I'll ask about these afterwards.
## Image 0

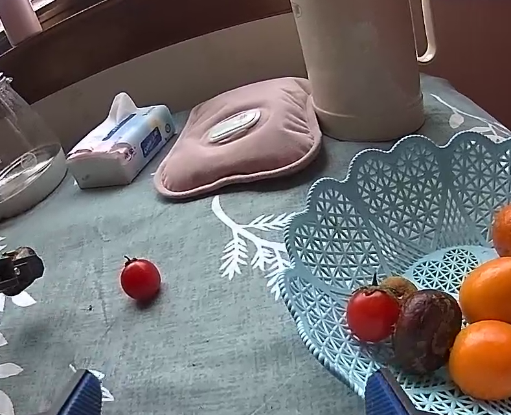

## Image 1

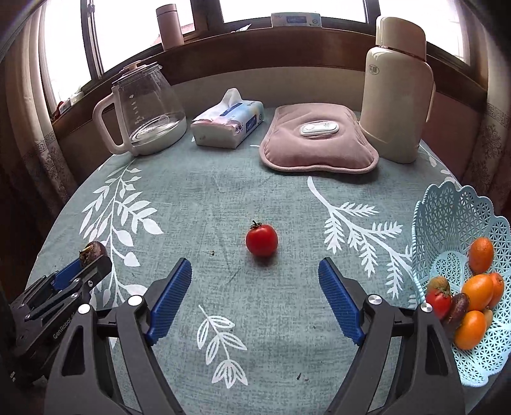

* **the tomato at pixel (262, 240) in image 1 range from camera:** 17 centimetres
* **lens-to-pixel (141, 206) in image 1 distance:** 25 centimetres
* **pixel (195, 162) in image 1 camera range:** 30 centimetres
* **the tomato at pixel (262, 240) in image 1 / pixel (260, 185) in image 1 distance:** 9 centimetres
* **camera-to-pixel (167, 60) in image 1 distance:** 40 centimetres
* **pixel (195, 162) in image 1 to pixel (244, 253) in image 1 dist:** 19 centimetres
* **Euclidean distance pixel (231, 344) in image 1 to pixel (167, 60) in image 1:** 64 centimetres
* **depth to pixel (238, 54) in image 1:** 39 centimetres
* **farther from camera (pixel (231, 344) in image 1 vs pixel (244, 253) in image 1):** pixel (244, 253) in image 1
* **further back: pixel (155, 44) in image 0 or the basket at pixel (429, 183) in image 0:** pixel (155, 44) in image 0
